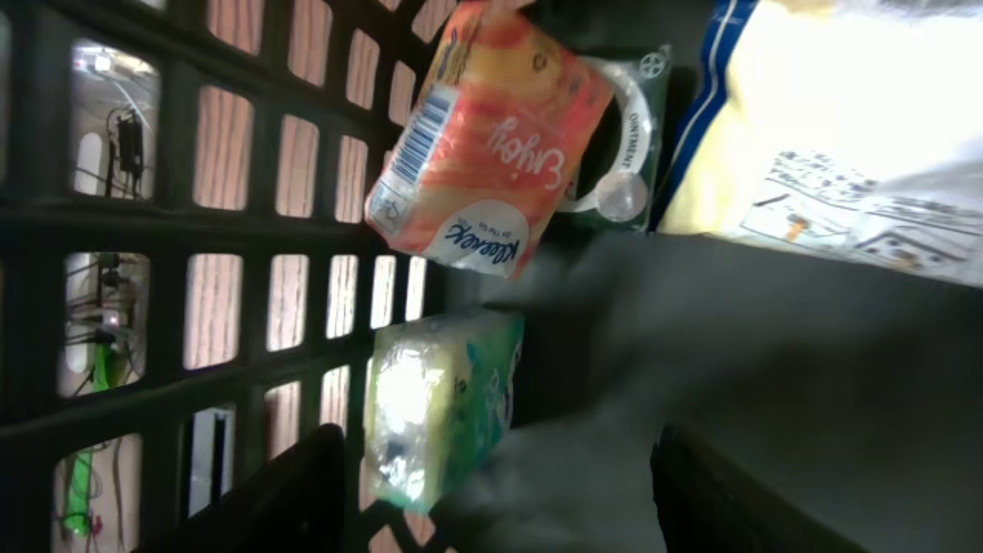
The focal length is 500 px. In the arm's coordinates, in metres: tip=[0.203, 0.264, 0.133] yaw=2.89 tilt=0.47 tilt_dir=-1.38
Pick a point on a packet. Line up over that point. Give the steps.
Packet: pixel (466, 197)
Going straight down, the gripper lands at: (553, 350)
Gap right in the picture: about -0.020 m
Gap up in the picture: about 0.056 m
Picture right, in the arm's axes = (cos(yaw), sin(yaw)) = (cos(2.89), sin(2.89)) = (-0.969, 0.249)
Picture up, in the arm's axes = (-sin(yaw), cos(yaw)) = (-0.249, -0.969)
Move = gap right * picture right + gap up * picture up = -0.020 * (-0.969, 0.249) + 0.056 * (-0.249, -0.969) = (0.005, -0.059) m
New position = tip + move = (0.203, 0.264) + (0.005, -0.059) = (0.208, 0.205) m
Distance to move = sqrt(0.005^2 + (-0.059)^2) = 0.059 m
Lined up before moving (within 0.02 m)? 0.059 >= 0.02, so no
